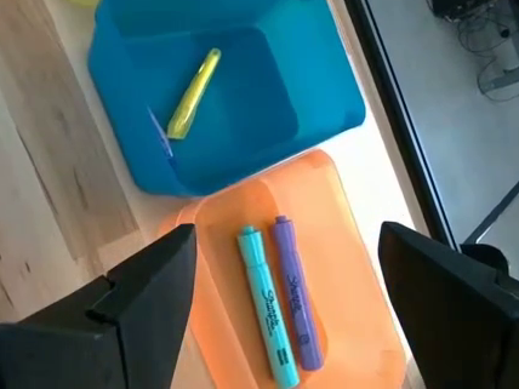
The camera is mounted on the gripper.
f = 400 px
Would a 100 mm advance of the TCP along its approach vector fall short of the teal marker seen at (267,304)? Return a boolean. true
How far apart sideways are the gripper tips and the teal marker seen at (267,304), and in what direction? Around 3 mm left.
Give the straight-line distance between the purple marker seen at (294,292) and the tool tip. The fingertips are 213 mm from the purple marker seen at (294,292).
In the wrist camera, up or down from the end effector centerline, how far is the teal marker seen at (267,304)? It's 137 mm down.
